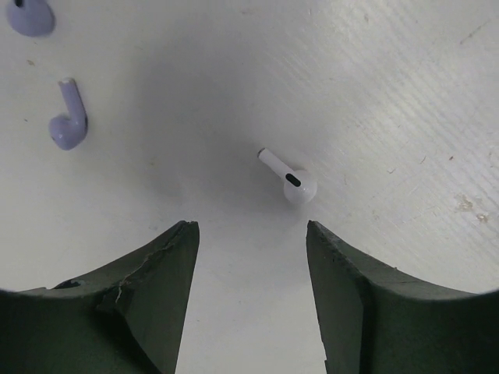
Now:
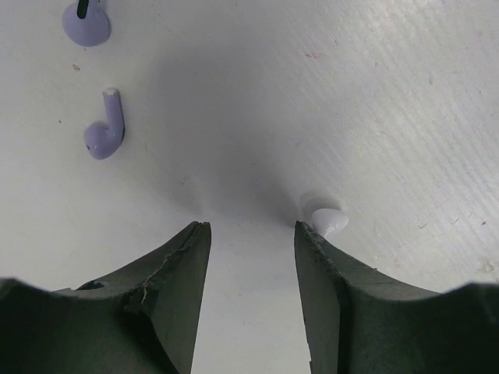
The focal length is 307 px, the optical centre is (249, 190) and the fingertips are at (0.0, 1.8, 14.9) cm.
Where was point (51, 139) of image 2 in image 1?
[20, 139]
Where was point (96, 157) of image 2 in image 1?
[63, 147]
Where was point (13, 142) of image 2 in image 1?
out of view
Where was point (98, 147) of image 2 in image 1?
[63, 137]
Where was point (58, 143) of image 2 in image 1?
[27, 142]
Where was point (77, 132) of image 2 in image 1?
[43, 127]
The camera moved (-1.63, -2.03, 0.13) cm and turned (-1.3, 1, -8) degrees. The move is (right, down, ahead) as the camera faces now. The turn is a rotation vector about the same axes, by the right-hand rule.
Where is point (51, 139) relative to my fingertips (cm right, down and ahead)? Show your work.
Match in image 1: (20, 139)
Lens distortion: small
Corrected for the turn = (20, 139) rotated by (1.3, -1, 8) degrees = (20, 99)
Shift in y = 99 - 139 = -40 px
Pixels from centre = 99 - 190 = -91 px
Depth = (focal length · move down - pixels from centre · move ahead) / shift = (307 · (-2.03) - (-91) · 0.13) / (-40) = (-623.21 - (-11.83)) / (-40) = -611.38 / (-40) = 15.3 cm
Right of the camera = (x - centre x) · depth / focal length = (51 - 249) · 15.3 / 307 = -9.9 cm
Down from the camera = (y - centre y) · depth / focal length = (139 - 190) · 15.3 / 307 = -2.5 cm
From the fingertips = (right, down, depth) - fingertips = (-9.9, -2.5, 15.3) - (0.0, 1.8, 14.9) = (-9.9, -4.3, 0.4) cm
Would closing now pinch that exact spot? no
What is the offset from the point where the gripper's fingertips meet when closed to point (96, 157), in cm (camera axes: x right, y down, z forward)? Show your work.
Match in image 1: (63, 147)
Lens distortion: small
Corrected for the turn = (63, 147) rotated by (1.3, -1, 8) degrees = (63, 113)
Shift in y = 113 - 157 = -44 px
Pixels from centre = 113 - 190 = -77 px
Depth = (focal length · move down - pixels from centre · move ahead) / shift = (307 · (-2.03) - (-77) · 0.13) / (-44) = (-623.21 - (-10.01)) / (-44) = -613.2 / (-44) = 13.9 cm
Right of the camera = (x - centre x) · depth / focal length = (96 - 249) · 13.9 / 307 = -6.9 cm
Down from the camera = (y - centre y) · depth / focal length = (157 - 190) · 13.9 / 307 = -1.5 cm
From the fingertips = (right, down, depth) - fingertips = (-6.9, -1.5, 13.9) - (0.0, 1.8, 14.9) = (-6.9, -3.3, -1.0) cm
Would closing now pinch that exact spot? no
